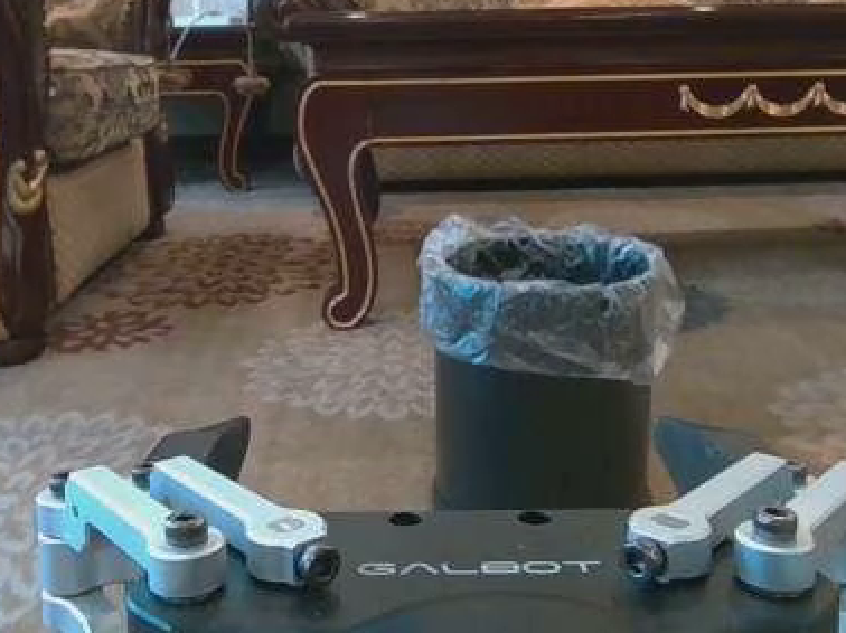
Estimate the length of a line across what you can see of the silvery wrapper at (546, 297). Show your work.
True span ≈ 26.2 cm
Edge pixels: (421, 285), (681, 311)
Span in pixels = √((681 − 421)² + (311 − 285)²) = 261 px
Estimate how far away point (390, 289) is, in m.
1.70
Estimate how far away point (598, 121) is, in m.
1.42
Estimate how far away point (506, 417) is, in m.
0.80
